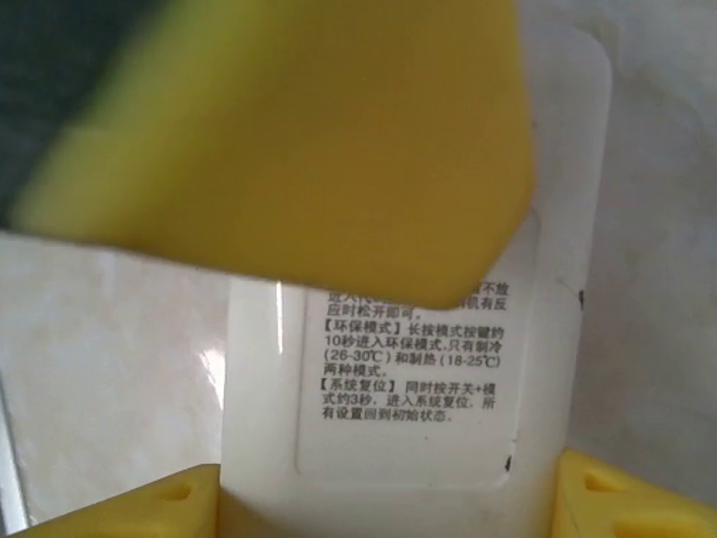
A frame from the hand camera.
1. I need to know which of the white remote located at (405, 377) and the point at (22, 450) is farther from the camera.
the point at (22, 450)
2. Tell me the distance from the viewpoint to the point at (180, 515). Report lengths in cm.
roughly 7.2 centimetres
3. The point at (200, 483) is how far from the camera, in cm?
roughly 8.1 centimetres
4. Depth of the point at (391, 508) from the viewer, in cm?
roughly 7.6 centimetres
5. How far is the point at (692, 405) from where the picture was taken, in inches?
roughly 6.4 inches
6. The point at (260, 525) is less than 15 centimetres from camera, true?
yes
